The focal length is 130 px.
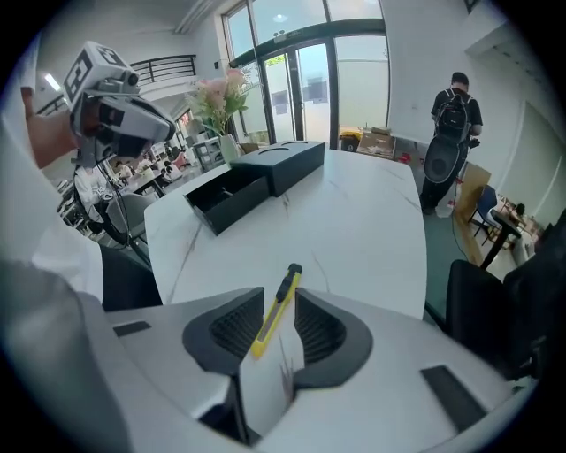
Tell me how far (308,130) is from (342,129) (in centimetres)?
76.8

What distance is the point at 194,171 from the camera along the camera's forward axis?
12.010 feet

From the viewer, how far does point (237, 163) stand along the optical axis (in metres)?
0.293

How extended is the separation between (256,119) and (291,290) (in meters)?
3.998

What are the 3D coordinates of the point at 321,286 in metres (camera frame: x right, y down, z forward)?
(0.044, 0.070, 0.136)

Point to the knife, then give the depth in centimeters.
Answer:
(276, 305), 12.5 centimeters

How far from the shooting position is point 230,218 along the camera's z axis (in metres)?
0.222

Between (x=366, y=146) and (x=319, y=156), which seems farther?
(x=366, y=146)

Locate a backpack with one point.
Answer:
(454, 134)

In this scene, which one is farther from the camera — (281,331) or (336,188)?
(336,188)

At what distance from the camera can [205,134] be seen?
10.754ft

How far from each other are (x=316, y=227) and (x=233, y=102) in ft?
1.310

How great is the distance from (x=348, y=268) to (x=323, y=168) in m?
0.317

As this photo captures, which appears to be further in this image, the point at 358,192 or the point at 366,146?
the point at 366,146

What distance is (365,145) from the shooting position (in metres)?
1.634

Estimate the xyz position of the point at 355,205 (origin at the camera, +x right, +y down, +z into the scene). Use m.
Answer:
(0.138, -0.032, 0.231)

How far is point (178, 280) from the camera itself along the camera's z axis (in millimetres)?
158

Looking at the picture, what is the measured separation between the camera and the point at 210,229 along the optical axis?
0.227 metres

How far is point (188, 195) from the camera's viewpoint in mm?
258
